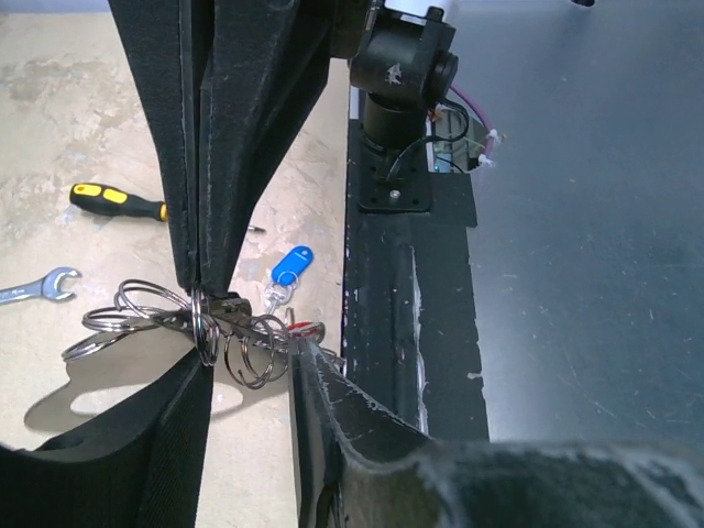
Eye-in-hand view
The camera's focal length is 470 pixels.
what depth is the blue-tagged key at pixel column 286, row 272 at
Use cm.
43.7 cm

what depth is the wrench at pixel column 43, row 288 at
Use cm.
44.1 cm

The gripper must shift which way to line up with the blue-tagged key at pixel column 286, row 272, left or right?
Right

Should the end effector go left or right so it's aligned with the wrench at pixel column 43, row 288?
Left

